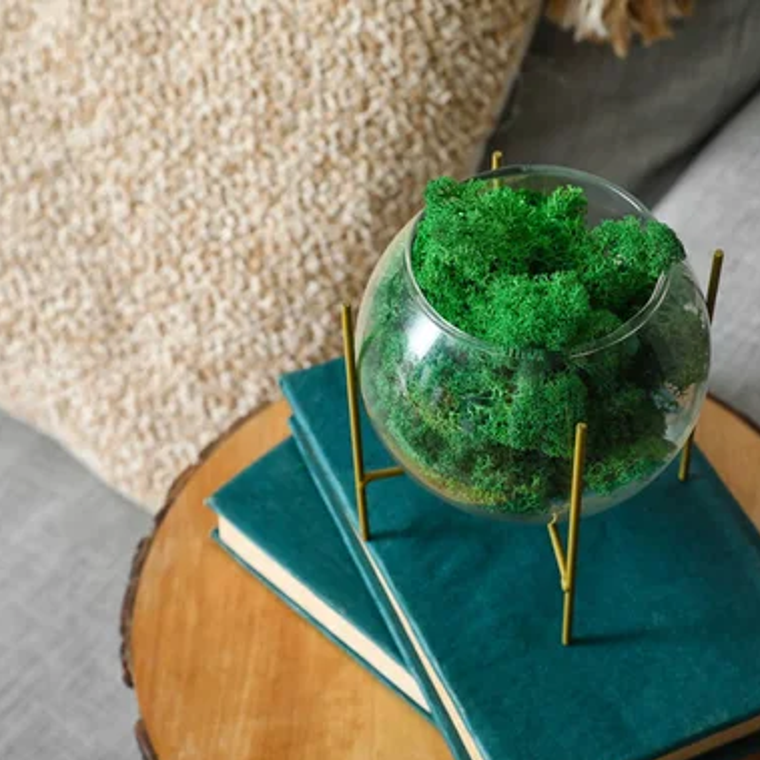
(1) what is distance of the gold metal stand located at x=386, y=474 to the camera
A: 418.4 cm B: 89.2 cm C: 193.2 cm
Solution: B: 89.2 cm
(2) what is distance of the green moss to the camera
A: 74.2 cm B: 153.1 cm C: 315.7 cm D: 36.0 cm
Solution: A: 74.2 cm
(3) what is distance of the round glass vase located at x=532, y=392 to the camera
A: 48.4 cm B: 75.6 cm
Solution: B: 75.6 cm
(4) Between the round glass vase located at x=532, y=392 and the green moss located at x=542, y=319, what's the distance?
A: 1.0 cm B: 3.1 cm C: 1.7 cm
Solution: B: 3.1 cm
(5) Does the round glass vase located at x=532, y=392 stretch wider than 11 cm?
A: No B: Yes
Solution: B: Yes
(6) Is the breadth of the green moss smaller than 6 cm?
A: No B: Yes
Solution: A: No
